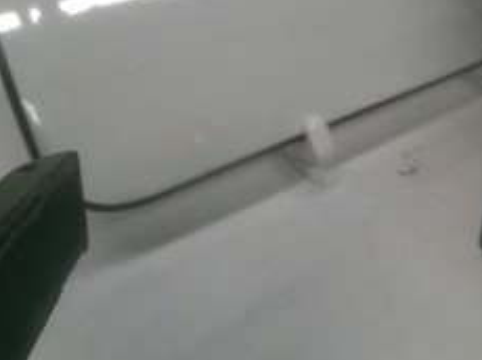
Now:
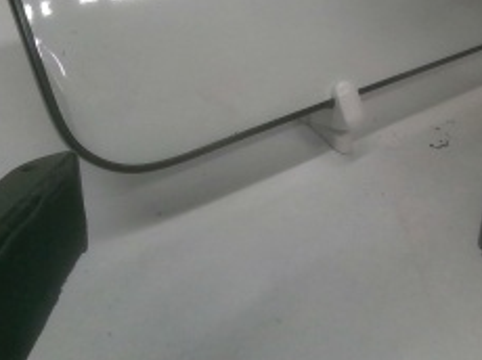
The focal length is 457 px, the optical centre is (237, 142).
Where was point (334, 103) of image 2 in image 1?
[305, 137]
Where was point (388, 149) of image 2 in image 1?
[360, 177]
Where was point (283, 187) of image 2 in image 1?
[258, 218]
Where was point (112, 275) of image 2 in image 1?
[92, 309]
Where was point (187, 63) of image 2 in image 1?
[162, 105]
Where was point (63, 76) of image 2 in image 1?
[44, 122]
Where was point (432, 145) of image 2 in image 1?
[401, 172]
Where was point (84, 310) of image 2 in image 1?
[66, 344]
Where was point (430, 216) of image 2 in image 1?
[398, 243]
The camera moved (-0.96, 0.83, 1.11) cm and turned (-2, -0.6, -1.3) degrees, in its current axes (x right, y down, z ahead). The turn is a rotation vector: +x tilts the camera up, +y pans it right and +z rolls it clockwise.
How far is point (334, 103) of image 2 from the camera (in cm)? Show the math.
In image 1: (305, 137)
Lens distortion: small
Corrected for the turn = (305, 137) rotated by (2, 0.6, 1.3) degrees = (310, 123)
Disparity in x = 310 - 334 = -24 px
Pixels from centre = 310 - 237 = 73 px
Depth = (focal length × move right - pixels from centre × move ahead) / disparity = (457 × (-0.96) - 73 × 1.11) / (-24) = (-438.72 - 81.03) / (-24) = -519.75 / (-24) = 21.7 cm
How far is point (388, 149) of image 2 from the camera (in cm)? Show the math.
In image 1: (360, 177)
Lens distortion: small
Corrected for the turn = (360, 177) rotated by (2, 0.6, 1.3) degrees = (364, 164)
Disparity in x = 364 - 388 = -24 px
Pixels from centre = 364 - 237 = 127 px
Depth = (focal length × move right - pixels from centre × move ahead) / disparity = (457 × (-0.96) - 127 × 1.11) / (-24) = (-438.72 - 140.97) / (-24) = -579.69 / (-24) = 24.2 cm
